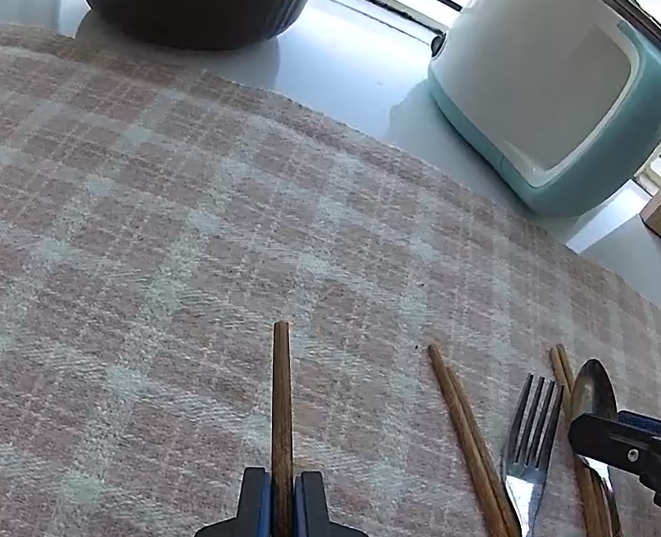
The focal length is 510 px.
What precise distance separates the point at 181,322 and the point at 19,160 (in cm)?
10.7

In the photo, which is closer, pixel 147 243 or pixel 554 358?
pixel 147 243

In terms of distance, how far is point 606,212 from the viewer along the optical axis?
381 mm

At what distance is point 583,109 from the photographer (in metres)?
0.254

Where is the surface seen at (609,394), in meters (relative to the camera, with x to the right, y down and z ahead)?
(0.141, 0.056, 0.218)

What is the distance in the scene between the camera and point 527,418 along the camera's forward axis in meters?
0.207

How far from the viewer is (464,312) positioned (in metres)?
0.233

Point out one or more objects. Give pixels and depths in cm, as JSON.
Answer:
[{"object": "single wooden chopstick", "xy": [281, 398], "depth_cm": 14.2}, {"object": "spoon", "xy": [592, 390], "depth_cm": 21.7}, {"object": "fork", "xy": [527, 447], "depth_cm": 19.9}]

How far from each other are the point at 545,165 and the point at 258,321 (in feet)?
0.663

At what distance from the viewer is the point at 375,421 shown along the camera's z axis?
181 millimetres

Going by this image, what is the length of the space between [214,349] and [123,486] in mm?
58

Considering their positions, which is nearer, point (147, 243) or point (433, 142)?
point (147, 243)

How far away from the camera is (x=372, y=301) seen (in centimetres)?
21.3

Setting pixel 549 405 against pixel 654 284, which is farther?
pixel 654 284

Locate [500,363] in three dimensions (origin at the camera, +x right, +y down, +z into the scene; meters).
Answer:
(0.080, 0.042, 0.224)

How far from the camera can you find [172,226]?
0.644 feet

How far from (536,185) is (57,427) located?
10.73 inches

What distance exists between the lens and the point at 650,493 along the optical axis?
222 mm
